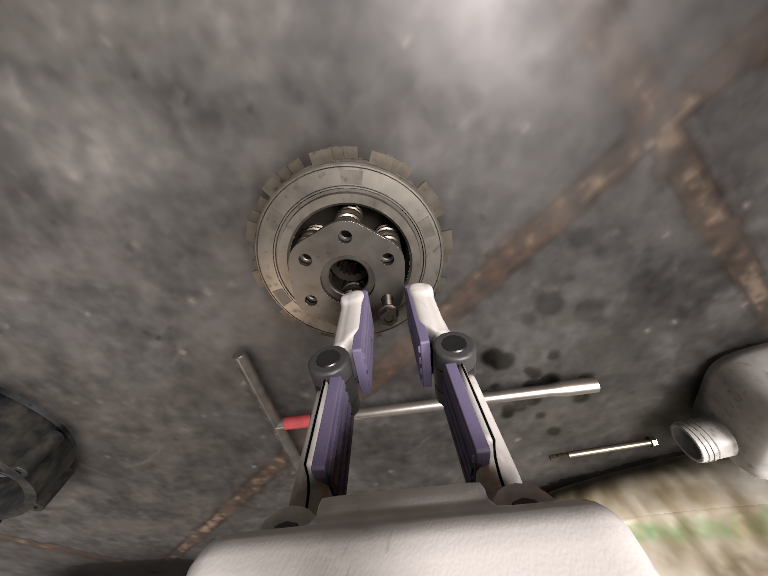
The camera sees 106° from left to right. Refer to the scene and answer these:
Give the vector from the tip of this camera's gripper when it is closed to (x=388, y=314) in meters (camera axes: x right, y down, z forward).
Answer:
(-0.001, -0.005, 0.003)

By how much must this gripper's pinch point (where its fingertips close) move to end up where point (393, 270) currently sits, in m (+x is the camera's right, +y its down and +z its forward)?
(0.002, -0.026, 0.011)

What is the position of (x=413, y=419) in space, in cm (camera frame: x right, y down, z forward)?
(2.8, 12.7, 27.7)

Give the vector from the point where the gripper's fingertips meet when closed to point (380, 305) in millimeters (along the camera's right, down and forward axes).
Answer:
(-5, -8, 21)

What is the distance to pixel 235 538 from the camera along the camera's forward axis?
48 mm

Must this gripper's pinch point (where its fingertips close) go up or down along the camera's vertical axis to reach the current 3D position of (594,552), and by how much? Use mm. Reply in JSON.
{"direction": "down", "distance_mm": 20}

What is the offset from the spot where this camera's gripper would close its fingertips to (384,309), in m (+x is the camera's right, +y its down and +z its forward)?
(-0.003, -0.007, 0.005)

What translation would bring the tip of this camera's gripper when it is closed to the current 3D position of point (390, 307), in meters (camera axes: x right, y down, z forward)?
(0.000, -0.008, 0.006)

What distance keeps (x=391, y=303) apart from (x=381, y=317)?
12mm

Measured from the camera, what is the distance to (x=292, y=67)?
0.142 m

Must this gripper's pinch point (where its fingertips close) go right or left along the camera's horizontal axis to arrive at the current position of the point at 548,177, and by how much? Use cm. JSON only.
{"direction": "right", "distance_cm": 9.5}

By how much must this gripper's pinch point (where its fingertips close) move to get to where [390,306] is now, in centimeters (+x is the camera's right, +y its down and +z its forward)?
(0.0, -0.8, 0.6)

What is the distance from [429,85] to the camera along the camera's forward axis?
14.7cm

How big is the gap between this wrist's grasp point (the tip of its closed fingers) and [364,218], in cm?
7.0

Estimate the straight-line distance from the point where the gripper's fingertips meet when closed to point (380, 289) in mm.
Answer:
24

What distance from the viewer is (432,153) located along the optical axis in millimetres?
163

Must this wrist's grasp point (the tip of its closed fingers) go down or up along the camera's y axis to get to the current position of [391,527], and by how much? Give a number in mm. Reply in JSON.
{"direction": "down", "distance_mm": 21}

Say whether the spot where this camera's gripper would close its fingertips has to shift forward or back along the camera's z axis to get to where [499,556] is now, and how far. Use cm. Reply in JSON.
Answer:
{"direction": "back", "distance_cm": 9.4}

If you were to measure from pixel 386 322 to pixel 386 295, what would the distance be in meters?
0.018
